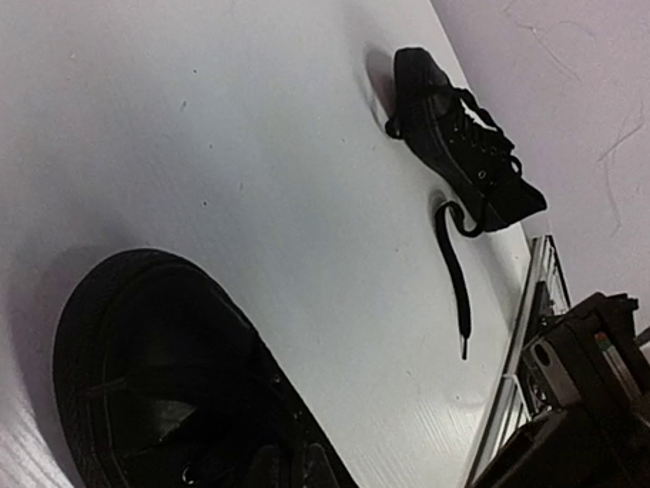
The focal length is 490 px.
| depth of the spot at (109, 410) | 13 centimeters |
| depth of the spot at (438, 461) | 35 centimeters |
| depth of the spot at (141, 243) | 19 centimeters |
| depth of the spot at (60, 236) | 16 centimeters |
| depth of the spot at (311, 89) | 31 centimeters |
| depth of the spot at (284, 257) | 26 centimeters |
